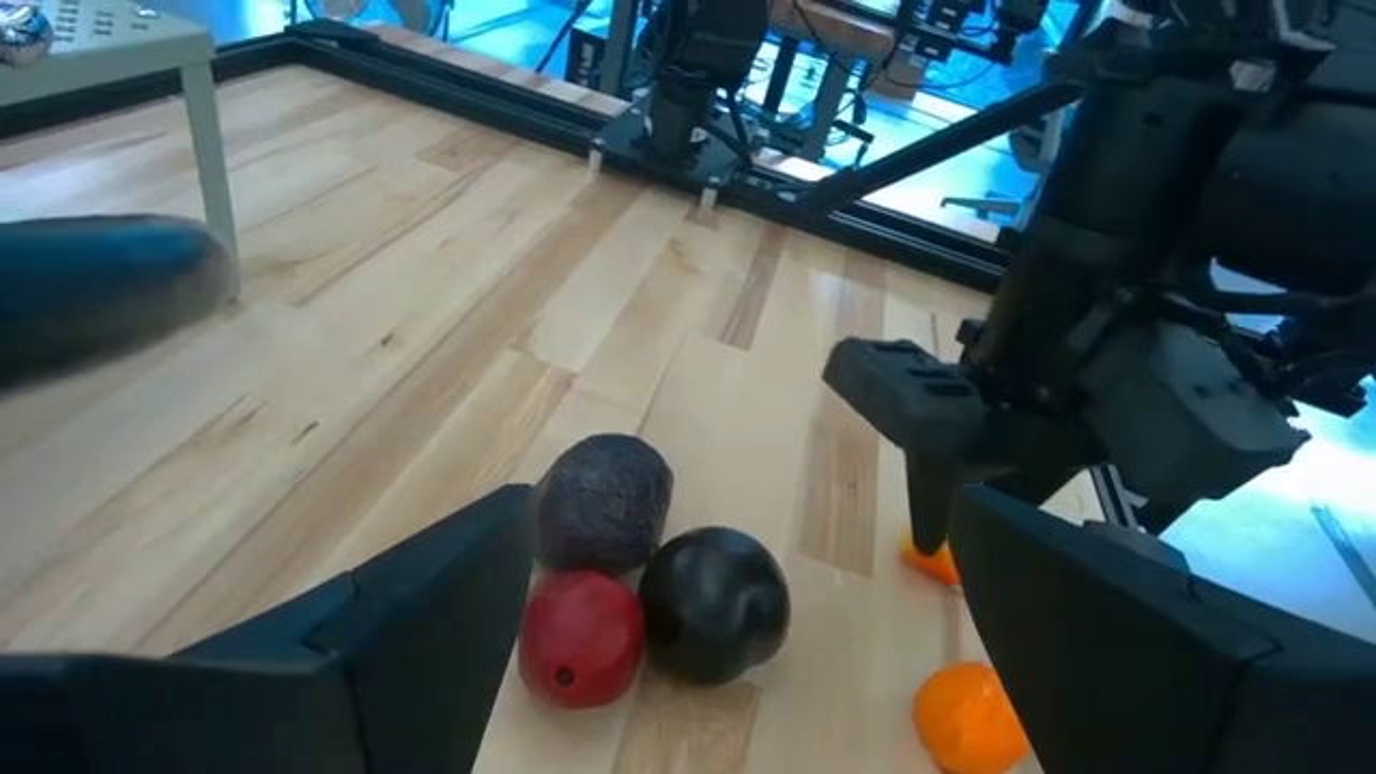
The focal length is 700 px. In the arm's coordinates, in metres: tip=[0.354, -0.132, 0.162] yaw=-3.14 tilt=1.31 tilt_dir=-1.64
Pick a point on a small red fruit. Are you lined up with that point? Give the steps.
Small red fruit: pixel (585, 620)
Spot straight below the gripper: below the picture
Error right in the picture ≈ -0.016 m
Error up in the picture ≈ 0.068 m
Picture right, in the arm's axes = (cos(yaw), sin(yaw)) = (cos(-3.14), sin(-3.14)) = (-1.000, -0.002)
Picture up, in the arm's axes = (-sin(yaw), cos(yaw)) = (0.002, -1.000)
Move = error right * picture right + error up * picture up = -0.016 * (-1.000, -0.002) + 0.068 * (0.002, -1.000) = (0.016, -0.068) m
Target = tip + move = (0.354, -0.132) + (0.016, -0.068) = (0.370, -0.200) m
Distance to move = sqrt(0.016^2 + (-0.068)^2) = 0.070 m
Lined up (within 0.02 m)? 0.070 >= 0.02, so no
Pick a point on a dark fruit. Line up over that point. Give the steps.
Dark fruit: pixel (714, 590)
Spot straight below the gripper: below the picture
Error right in the picture ≈ 0.028 m
Error up in the picture ≈ 0.086 m
Picture right, in the arm's axes = (cos(yaw), sin(yaw)) = (cos(-3.14), sin(-3.14)) = (-1.000, -0.002)
Picture up, in the arm's axes = (-sin(yaw), cos(yaw)) = (0.002, -1.000)
Move = error right * picture right + error up * picture up = 0.028 * (-1.000, -0.002) + 0.086 * (0.002, -1.000) = (-0.028, -0.086) m
Target = tip + move = (0.354, -0.132) + (-0.028, -0.086) = (0.326, -0.218) m
Distance to move = sqrt((-0.028)^2 + (-0.086)^2) = 0.090 m
Already lined up (within 0.02 m)? 0.090 >= 0.02, so no
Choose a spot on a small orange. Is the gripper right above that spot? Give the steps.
Small orange: pixel (968, 723)
Spot straight below the gripper: below the picture
Error right in the picture ≈ 0.133 m
Error up in the picture ≈ 0.063 m
Picture right, in the arm's axes = (cos(yaw), sin(yaw)) = (cos(-3.14), sin(-3.14)) = (-1.000, -0.002)
Picture up, in the arm's axes = (-sin(yaw), cos(yaw)) = (0.002, -1.000)
Move = error right * picture right + error up * picture up = 0.133 * (-1.000, -0.002) + 0.063 * (0.002, -1.000) = (-0.133, -0.063) m
Target = tip + move = (0.354, -0.132) + (-0.133, -0.063) = (0.221, -0.195) m
Distance to move = sqrt((-0.133)^2 + (-0.063)^2) = 0.147 m
Lined up (within 0.02 m)? 0.147 >= 0.02, so no
